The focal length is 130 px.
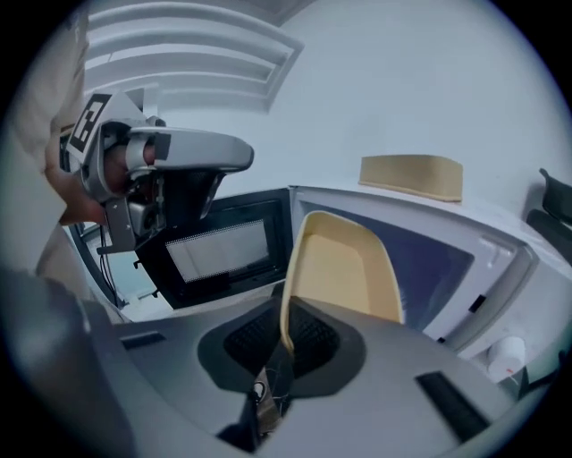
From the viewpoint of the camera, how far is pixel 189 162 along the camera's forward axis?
7.8 cm

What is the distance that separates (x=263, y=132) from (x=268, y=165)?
0.300 meters

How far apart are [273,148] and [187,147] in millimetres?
1276

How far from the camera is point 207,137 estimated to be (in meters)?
0.078

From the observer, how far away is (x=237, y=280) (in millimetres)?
307

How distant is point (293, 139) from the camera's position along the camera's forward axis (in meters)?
0.951

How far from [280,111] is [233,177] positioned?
69.1 cm

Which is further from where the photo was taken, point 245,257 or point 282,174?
point 282,174

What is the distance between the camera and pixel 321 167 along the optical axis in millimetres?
867

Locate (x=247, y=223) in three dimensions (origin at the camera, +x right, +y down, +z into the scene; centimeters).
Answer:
(-8.1, -1.1, 26.9)

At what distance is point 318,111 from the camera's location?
28.10 inches

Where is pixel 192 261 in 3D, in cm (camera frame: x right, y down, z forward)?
(-20.1, 7.1, 25.0)

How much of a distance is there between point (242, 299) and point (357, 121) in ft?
3.184

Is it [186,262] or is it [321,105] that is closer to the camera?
[186,262]

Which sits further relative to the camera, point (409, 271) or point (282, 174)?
point (282, 174)

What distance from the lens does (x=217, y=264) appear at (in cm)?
27.8

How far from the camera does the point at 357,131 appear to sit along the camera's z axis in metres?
0.613
